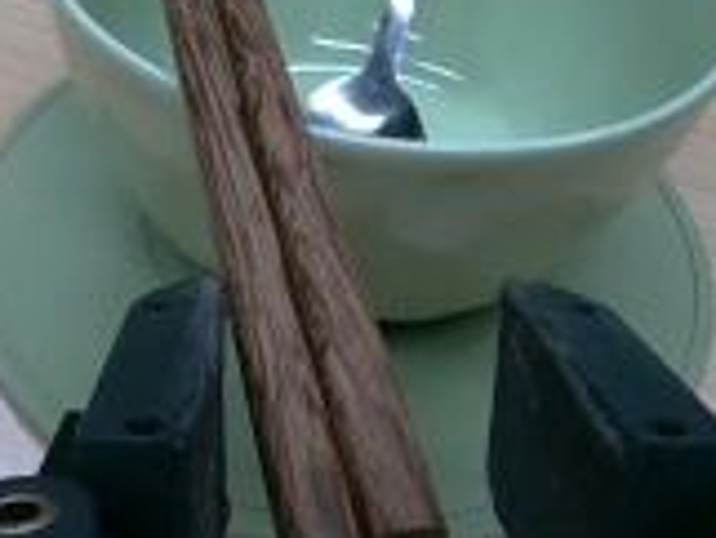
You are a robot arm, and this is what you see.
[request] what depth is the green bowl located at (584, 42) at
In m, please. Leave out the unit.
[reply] 0.209
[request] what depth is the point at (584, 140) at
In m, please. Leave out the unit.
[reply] 0.132
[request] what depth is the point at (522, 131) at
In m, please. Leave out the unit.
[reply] 0.223
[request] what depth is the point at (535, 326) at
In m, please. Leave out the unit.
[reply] 0.091
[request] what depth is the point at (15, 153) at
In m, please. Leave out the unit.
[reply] 0.215
